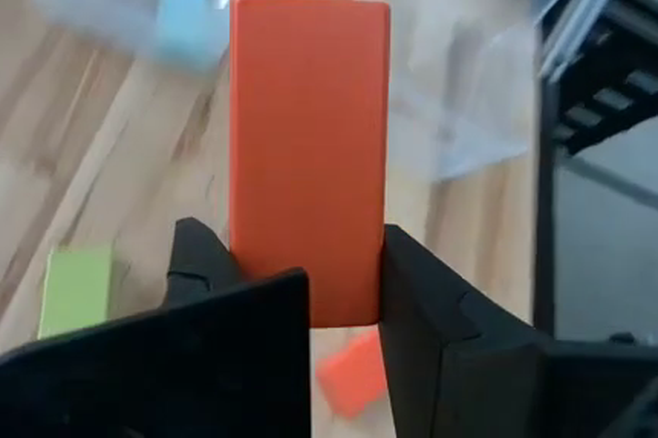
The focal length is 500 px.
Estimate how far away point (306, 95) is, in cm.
9.2
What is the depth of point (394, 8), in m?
0.418
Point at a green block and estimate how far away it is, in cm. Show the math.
Position in the image: (78, 268)
Endpoints: (45, 290), (109, 295)
Apparent size = sqrt((109 - 45)**2 + (295 - 290)**2) = 64 px
Physical size ~ 2.9 cm
Depth = focal length * physical size / apparent size = 500 * 2.9 / 64 = 22.7 cm
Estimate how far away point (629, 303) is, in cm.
155.8
